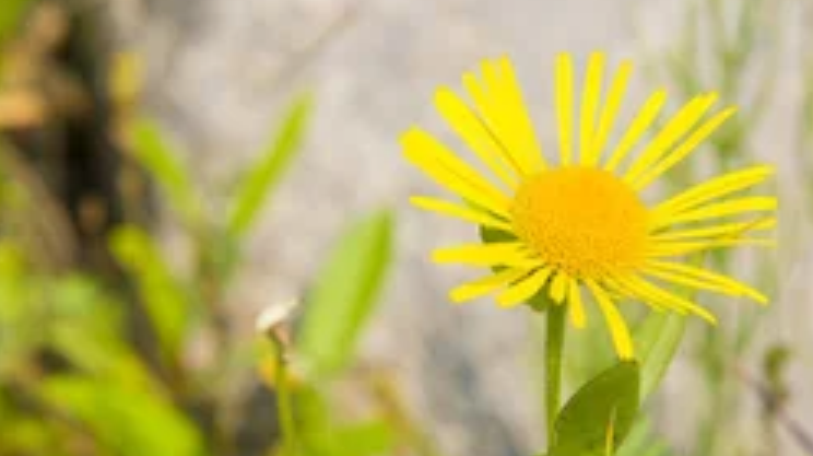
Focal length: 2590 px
Based on this photo, what's the distance between the yellow flower at [588, 198] and the spot at pixel [506, 136] in centimeters? No need to be exact. Number only. 1
Based on this photo, what's the distance between the flower center disc at [581, 221] and the spot at pixel [368, 385] in centimeters? No need to be exact. Number only. 15
What's the z-distance of the yellow flower at [588, 198] from the camera in centimeters? No need to be exact. Number only. 22
Please tell me the depth of the spot at pixel [368, 385] as seen from the camera. (Unit: centimeters) No need to be exact. Number only. 37
Are the camera and the flower center disc separated by more than 8.9 centimetres? Yes
